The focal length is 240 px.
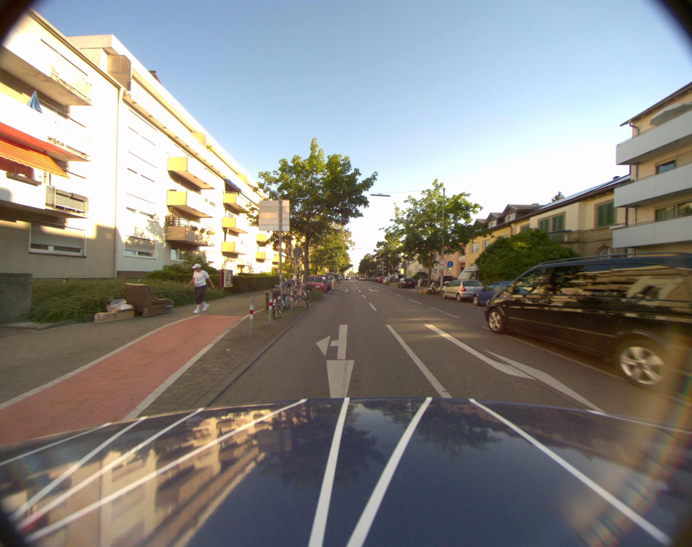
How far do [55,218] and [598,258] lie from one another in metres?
33.5

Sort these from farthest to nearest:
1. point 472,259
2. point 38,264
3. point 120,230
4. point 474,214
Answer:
point 472,259 → point 474,214 → point 120,230 → point 38,264

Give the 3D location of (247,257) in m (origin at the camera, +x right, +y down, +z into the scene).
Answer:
(-13.95, -2.56, 33.98)

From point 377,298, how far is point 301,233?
695 cm

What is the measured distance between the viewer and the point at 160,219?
18.2 metres

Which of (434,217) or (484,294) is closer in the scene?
(484,294)

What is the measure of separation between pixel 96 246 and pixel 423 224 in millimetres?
22285

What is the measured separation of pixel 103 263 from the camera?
46.1 ft

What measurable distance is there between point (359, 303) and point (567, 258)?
15.1 meters

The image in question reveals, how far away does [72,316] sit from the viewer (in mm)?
6132

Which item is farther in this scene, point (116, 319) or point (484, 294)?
point (484, 294)

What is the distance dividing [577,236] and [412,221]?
1297cm

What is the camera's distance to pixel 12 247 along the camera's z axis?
33.6ft

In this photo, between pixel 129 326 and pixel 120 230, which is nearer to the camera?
pixel 129 326

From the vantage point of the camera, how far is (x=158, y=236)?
59.2 feet

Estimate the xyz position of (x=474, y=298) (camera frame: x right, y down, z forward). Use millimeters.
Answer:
(7210, 1251, 13761)

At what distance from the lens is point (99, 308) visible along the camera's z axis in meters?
6.72

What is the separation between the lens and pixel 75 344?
505 cm

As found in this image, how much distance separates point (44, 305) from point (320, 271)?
165 ft

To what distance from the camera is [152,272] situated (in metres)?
15.2

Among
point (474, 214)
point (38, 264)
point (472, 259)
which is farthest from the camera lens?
point (472, 259)

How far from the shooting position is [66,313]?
6.17m

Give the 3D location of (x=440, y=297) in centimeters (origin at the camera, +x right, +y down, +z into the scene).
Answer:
(754, 174, 1968)
